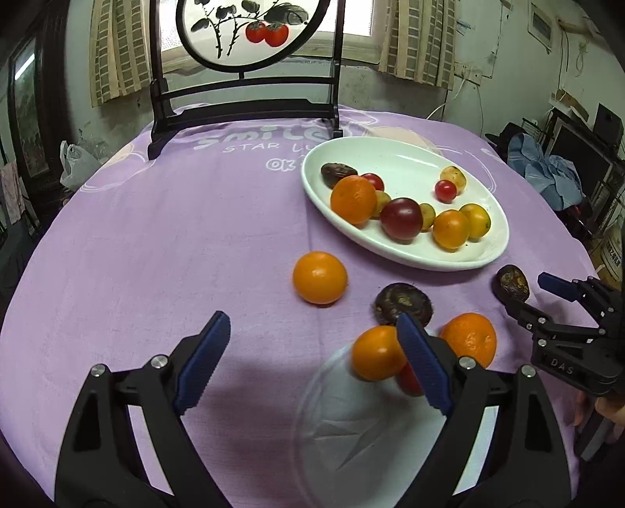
the spot at (467, 299) camera distance: 17.9 cm
the spot at (244, 360) z-depth: 14.0 cm
est. distance the spot at (337, 417) to the spot at (244, 360): 7.0 cm
estimated depth of the spot at (337, 417): 11.8 cm
depth at the spot at (179, 86): 76.1 cm
the spot at (149, 198) to the spot at (334, 271) depth separation: 8.8 cm
the spot at (396, 395) depth: 12.7 cm
